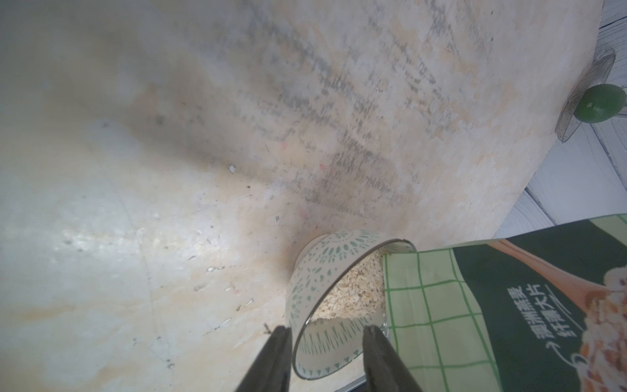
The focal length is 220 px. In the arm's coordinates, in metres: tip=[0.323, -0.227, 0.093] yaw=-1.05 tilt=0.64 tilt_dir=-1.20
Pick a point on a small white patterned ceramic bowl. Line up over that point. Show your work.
Small white patterned ceramic bowl: at (305, 281)
Spot straight below the gripper: (252, 233)
Gap right in the image: about 0.014 m
Gap up in the image: about -0.015 m
Image right, in the arm's axes = (cos(yaw), sin(yaw)) = (cos(-1.05), sin(-1.05)) = (0.498, -0.867)
Image up, in the arm's axes = (-sin(yaw), cos(yaw)) = (0.867, 0.498)
Move = gap right * image right + gap up * image up = 0.014 * (0.498, -0.867) + (-0.015) * (0.867, 0.498) = (-0.006, -0.020) m
Goal = tip + move = (0.323, -0.227) + (-0.006, -0.020) = (0.317, -0.247) m
Distance to move = sqrt((-0.006)^2 + (-0.020)^2) = 0.021 m
Lined up before the move (within 0.02 m)? 0.021 >= 0.02, so no
